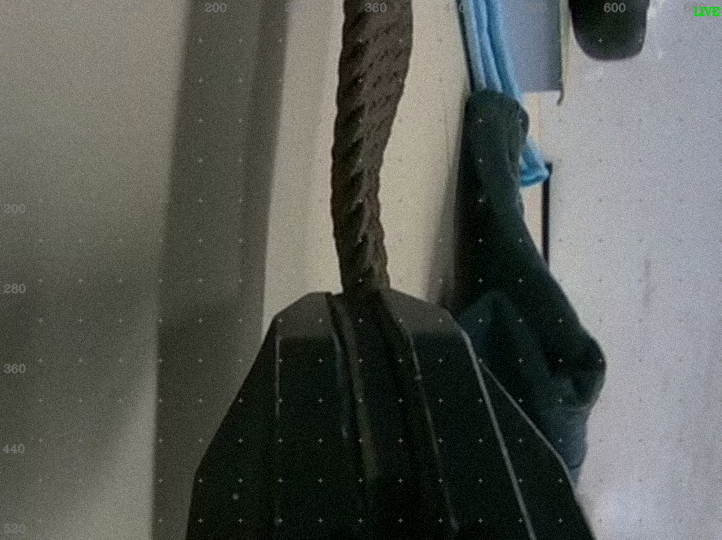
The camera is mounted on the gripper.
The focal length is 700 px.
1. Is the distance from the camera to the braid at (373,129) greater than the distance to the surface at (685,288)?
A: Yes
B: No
B
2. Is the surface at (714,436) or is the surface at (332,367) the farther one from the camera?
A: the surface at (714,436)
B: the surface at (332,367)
A
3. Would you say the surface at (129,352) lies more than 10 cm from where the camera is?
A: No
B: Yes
A
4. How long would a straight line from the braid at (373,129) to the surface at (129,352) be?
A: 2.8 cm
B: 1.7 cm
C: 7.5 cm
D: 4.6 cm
D
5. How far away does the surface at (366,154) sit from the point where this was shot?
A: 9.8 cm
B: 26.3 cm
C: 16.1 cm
A
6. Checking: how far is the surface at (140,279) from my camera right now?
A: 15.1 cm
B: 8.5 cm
B
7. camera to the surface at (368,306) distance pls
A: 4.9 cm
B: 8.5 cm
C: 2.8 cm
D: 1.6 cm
B
